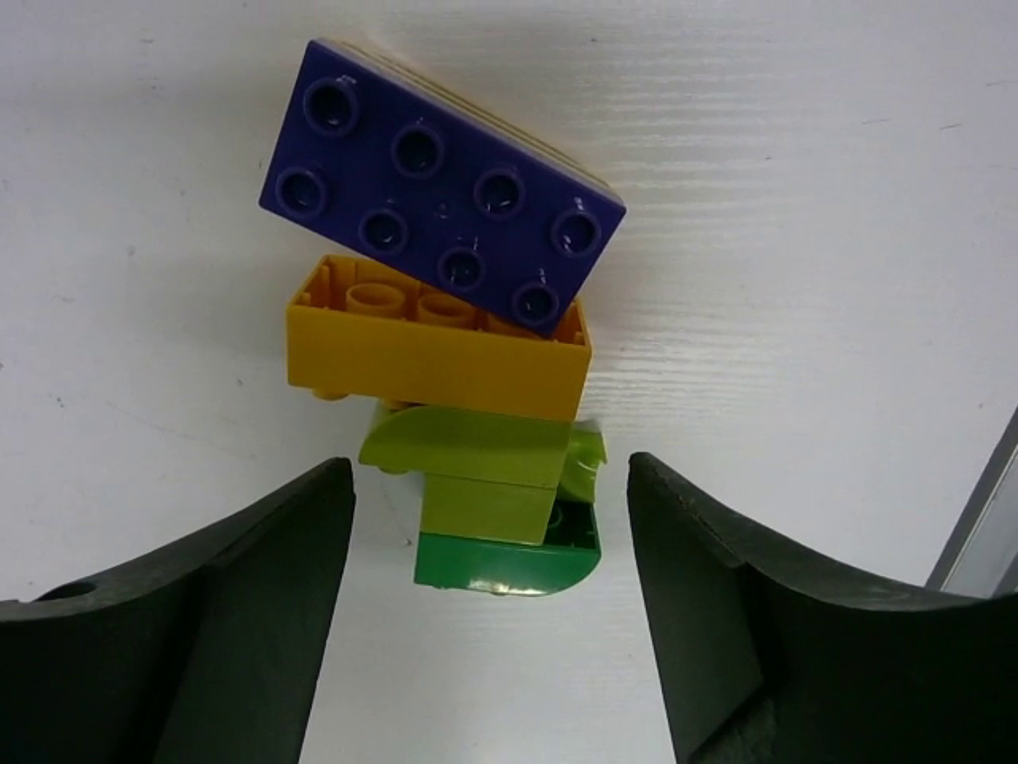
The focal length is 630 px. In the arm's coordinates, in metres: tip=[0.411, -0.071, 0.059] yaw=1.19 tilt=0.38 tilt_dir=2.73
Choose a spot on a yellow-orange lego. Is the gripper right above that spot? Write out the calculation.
Yellow-orange lego: at (369, 330)
Where the gripper would land: (490, 467)
Gap right in the picture ≈ -0.023 m
Gap up in the picture ≈ 0.038 m
Picture right, in the arm's axes = (cos(yaw), sin(yaw)) = (cos(1.19), sin(1.19)) = (0.372, 0.928)
Picture up, in the arm's axes = (-sin(yaw), cos(yaw)) = (-0.928, 0.372)
Move = gap right × picture right + gap up × picture up = -0.023 × (0.372, 0.928) + 0.038 × (-0.928, 0.372) = (-0.044, -0.007) m
New position = tip + move = (0.411, -0.071) + (-0.044, -0.007) = (0.367, -0.078) m
Length of the move = √((-0.044)² + (-0.007)²) = 0.045 m
Lined up (within 0.02 m)? 0.045 ≥ 0.02, so no
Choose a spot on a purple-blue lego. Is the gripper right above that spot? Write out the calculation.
Purple-blue lego: at (384, 167)
Where the gripper would land: (490, 467)
Gap right in the picture ≈ -0.016 m
Gap up in the picture ≈ 0.070 m
Picture right, in the arm's axes = (cos(yaw), sin(yaw)) = (cos(1.19), sin(1.19)) = (0.372, 0.928)
Picture up, in the arm's axes = (-sin(yaw), cos(yaw)) = (-0.928, 0.372)
Move = gap right × picture right + gap up × picture up = -0.016 × (0.372, 0.928) + 0.070 × (-0.928, 0.372) = (-0.071, 0.011) m
New position = tip + move = (0.411, -0.071) + (-0.071, 0.011) = (0.340, -0.060) m
Length of the move = √((-0.071)² + 0.011²) = 0.072 m
Lined up (within 0.02 m)? 0.072 ≥ 0.02, so no
